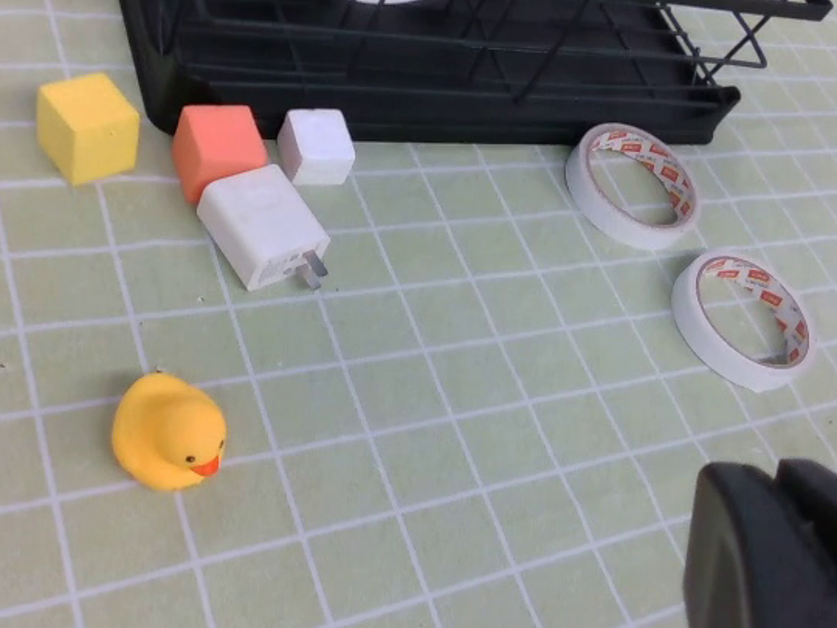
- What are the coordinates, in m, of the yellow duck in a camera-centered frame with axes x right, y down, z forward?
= (-0.094, 0.054, 0.376)
